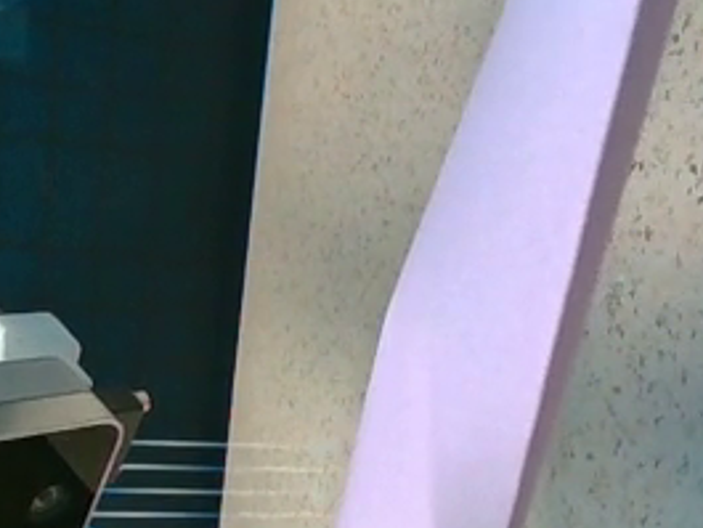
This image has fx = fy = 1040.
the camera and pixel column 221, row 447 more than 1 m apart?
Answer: no
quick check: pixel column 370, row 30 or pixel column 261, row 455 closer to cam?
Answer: pixel column 370, row 30
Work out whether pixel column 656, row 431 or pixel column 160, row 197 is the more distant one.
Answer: pixel column 160, row 197
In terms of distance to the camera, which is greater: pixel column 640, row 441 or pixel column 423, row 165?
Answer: pixel column 423, row 165
